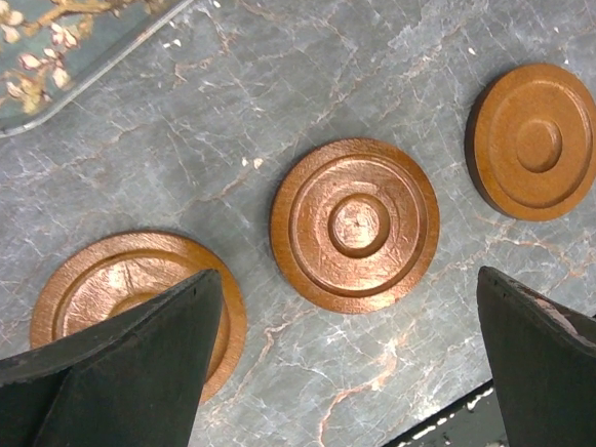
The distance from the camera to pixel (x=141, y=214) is 25.9 cm.
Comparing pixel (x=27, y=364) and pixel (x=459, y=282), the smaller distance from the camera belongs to pixel (x=27, y=364).
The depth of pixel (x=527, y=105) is 28.6 cm.
